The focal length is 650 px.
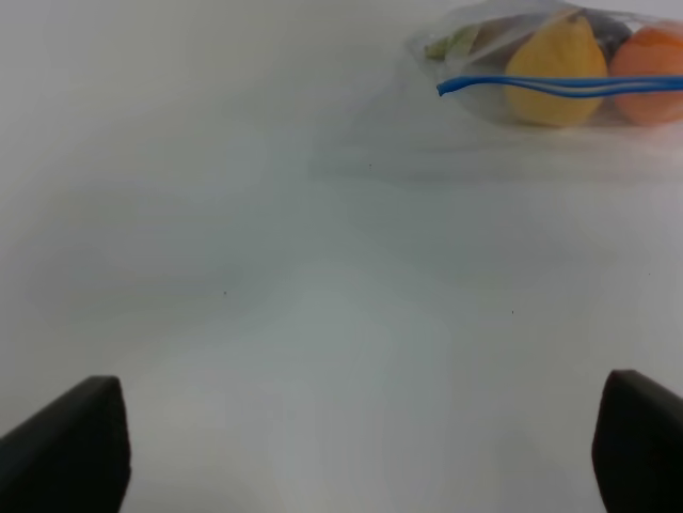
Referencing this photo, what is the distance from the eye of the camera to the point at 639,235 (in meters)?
0.477

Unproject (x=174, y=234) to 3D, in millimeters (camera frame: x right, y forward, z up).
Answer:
(-120, 470, 13)

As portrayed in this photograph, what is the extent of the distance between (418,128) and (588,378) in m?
0.247

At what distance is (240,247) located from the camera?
1.521 ft

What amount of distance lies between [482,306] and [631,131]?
229mm

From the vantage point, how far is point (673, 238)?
475 millimetres

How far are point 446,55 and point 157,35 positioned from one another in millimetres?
270

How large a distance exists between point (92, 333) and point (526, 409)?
0.274m

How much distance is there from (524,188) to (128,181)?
0.305 m

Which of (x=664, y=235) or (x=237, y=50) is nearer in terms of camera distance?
(x=664, y=235)

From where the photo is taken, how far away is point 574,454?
0.373m

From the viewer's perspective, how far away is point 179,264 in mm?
453

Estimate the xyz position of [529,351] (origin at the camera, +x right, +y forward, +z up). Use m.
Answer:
(0.121, 0.415, -0.062)

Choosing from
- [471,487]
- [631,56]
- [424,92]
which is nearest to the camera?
[471,487]

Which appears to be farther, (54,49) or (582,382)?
(54,49)

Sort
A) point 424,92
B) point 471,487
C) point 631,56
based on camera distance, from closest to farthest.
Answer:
1. point 471,487
2. point 631,56
3. point 424,92

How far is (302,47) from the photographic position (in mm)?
610

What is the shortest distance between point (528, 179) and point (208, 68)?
29.7 centimetres

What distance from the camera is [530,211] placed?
19.31 inches

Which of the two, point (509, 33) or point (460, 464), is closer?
point (460, 464)

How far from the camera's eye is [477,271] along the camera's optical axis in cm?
45.4

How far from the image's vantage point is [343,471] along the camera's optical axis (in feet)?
1.200

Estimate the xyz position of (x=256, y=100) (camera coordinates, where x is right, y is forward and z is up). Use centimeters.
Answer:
(-7.2, 56.3, 13.1)
